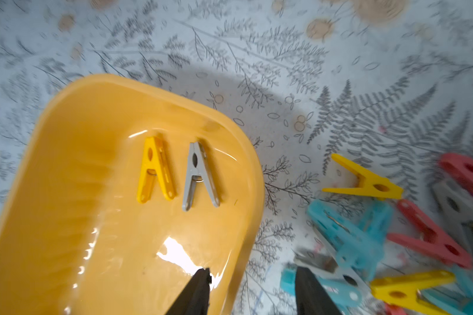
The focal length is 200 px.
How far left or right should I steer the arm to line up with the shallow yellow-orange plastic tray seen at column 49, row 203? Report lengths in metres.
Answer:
From here, 0.162 m left.
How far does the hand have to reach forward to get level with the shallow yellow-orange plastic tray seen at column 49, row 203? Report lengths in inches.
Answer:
Estimated 2.5 in.
